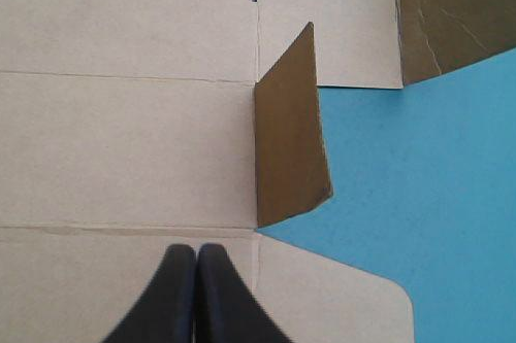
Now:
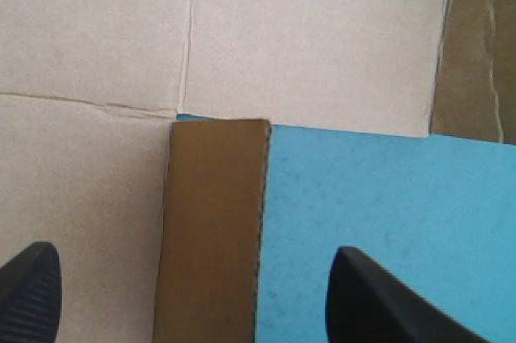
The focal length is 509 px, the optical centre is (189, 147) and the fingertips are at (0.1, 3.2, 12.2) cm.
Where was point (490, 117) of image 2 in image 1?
[432, 64]
